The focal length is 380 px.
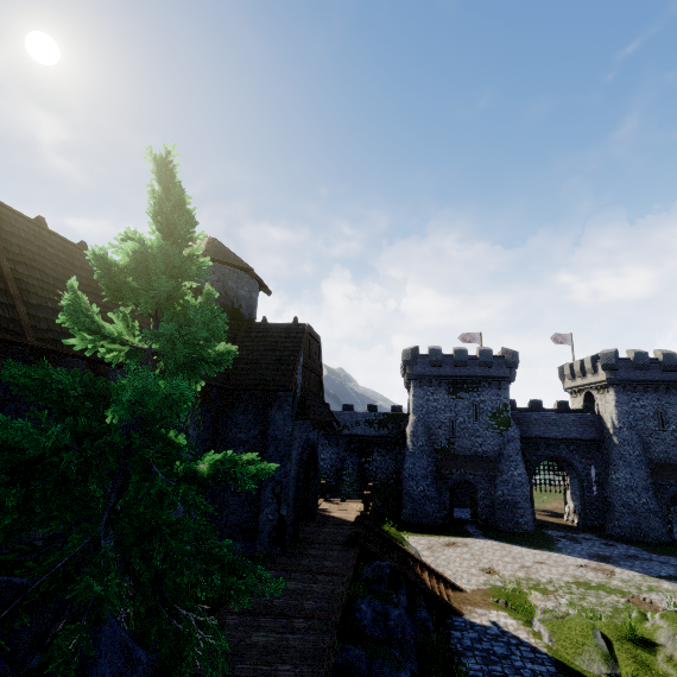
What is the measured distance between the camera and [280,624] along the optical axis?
9.17 m

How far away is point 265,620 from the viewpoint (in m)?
9.34

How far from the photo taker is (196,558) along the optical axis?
5.83 m

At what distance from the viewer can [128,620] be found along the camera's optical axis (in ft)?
31.3

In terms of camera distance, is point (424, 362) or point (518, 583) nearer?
point (518, 583)

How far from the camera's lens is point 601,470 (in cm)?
3828

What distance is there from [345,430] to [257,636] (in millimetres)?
33932

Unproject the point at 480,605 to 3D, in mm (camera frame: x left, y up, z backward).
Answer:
(-5697, -10646, -15071)

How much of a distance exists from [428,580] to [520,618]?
11.7ft

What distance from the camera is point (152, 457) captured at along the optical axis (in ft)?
19.6

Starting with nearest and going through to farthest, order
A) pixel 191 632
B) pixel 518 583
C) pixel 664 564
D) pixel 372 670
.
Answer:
pixel 191 632 < pixel 372 670 < pixel 518 583 < pixel 664 564

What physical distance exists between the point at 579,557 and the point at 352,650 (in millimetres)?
26899

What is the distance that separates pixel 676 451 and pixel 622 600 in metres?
22.6

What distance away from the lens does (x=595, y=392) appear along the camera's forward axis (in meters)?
40.2

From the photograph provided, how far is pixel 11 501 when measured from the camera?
445 centimetres

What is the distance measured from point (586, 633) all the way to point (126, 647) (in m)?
13.9

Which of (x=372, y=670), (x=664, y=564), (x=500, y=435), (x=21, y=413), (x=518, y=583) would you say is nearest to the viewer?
(x=21, y=413)

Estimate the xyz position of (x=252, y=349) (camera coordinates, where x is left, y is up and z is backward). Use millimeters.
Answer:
(3675, -506, -16621)

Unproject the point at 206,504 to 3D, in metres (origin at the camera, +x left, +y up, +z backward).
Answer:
(1.62, -2.05, -4.80)

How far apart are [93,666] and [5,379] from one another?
3.66 meters

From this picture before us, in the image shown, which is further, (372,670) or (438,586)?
(438,586)

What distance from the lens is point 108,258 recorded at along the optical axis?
6.89 metres
